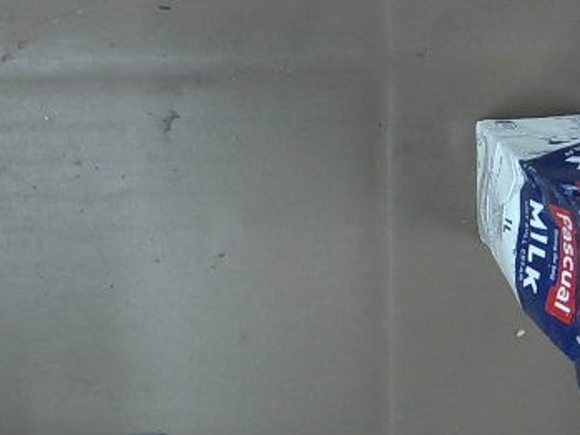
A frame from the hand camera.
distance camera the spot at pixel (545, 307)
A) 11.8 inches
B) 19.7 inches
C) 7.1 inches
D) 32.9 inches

A)

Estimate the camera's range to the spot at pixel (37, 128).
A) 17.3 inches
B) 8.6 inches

A)

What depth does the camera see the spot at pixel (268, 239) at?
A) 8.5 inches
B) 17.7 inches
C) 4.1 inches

B)

